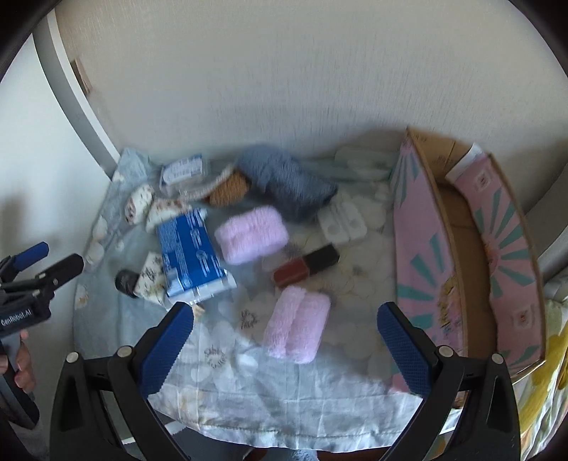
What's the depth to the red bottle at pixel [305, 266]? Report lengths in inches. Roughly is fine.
Around 9 inches.

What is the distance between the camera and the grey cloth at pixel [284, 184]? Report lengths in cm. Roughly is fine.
Its depth is about 25 centimetres.

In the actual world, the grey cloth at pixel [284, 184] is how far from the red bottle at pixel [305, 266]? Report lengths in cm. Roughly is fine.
About 10 centimetres, straight-line.

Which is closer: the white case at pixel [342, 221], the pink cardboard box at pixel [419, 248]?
The pink cardboard box is in front.

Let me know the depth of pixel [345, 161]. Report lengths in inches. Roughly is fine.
The camera is 12 inches from pixel [345, 161].

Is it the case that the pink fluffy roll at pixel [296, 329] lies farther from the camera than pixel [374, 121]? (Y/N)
N.

